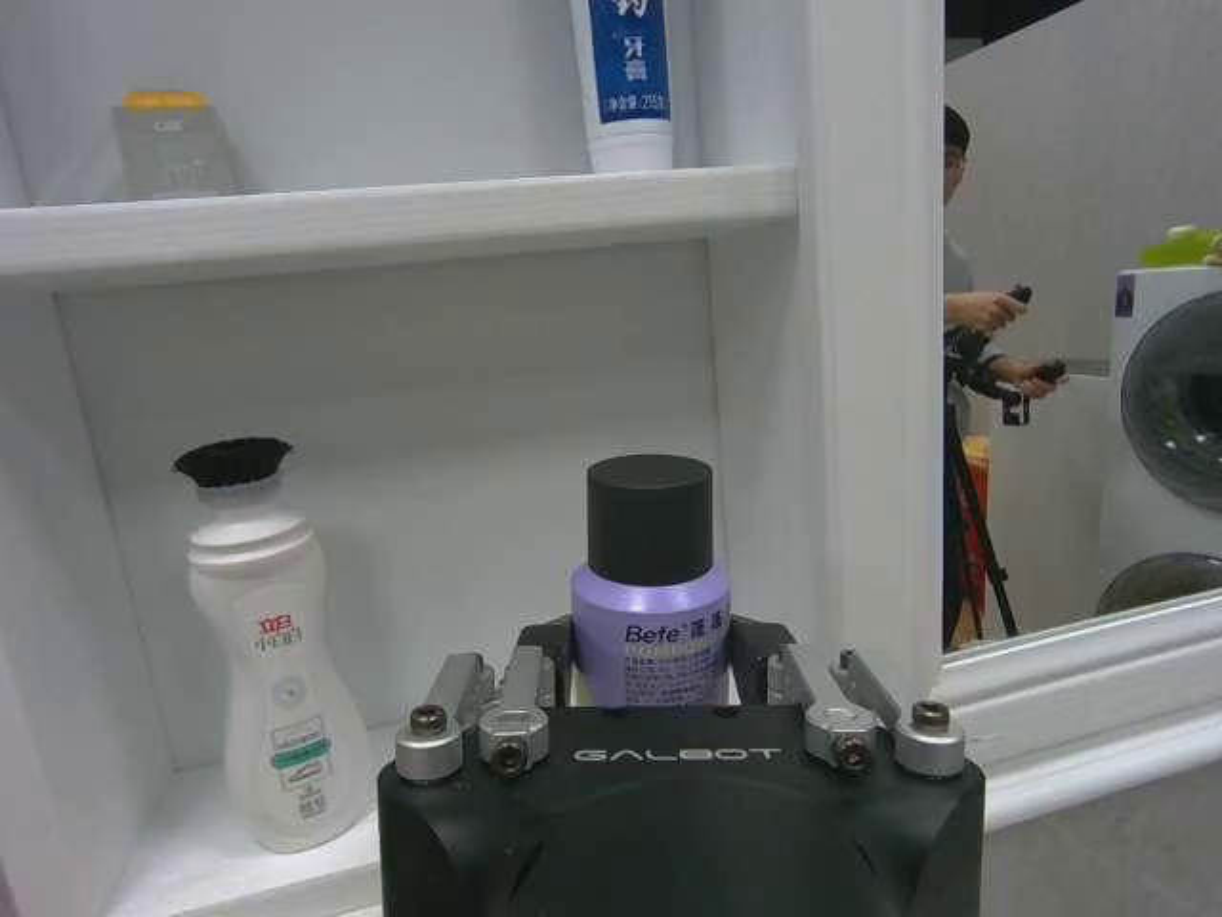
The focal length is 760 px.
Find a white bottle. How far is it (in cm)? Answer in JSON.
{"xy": [264, 673], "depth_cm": 25.4}
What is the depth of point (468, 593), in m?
0.344
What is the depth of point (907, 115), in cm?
23.5
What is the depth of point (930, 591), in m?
0.276
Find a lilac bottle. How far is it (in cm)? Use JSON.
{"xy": [648, 608], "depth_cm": 17.6}
